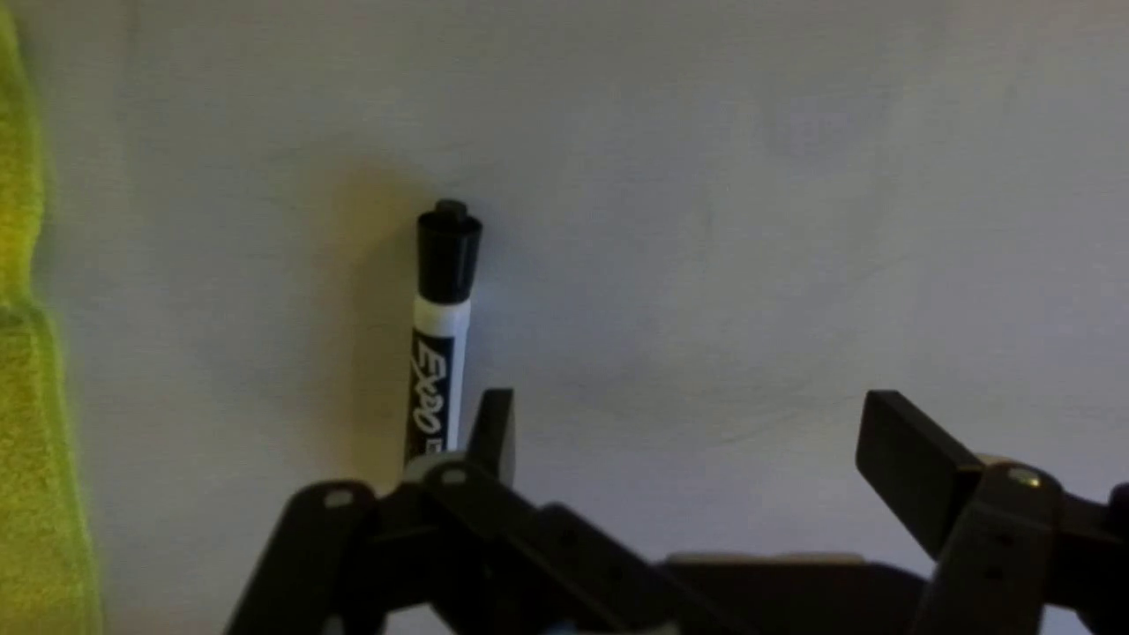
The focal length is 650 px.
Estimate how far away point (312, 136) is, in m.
0.180
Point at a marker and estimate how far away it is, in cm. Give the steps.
Pixel: (448, 230)
Edges: (414, 330), (466, 333)
Span in the image = √((466 − 414)² + (333 − 330)²) = 52 px
Actual span ≈ 1.6 cm
Depth = focal length × actual span ÷ span in the image = 650 × 1.6 ÷ 52 = 20.0 cm
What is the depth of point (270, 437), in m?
0.234
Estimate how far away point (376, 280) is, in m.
0.205
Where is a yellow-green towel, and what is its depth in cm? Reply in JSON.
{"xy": [48, 589], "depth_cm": 26.2}
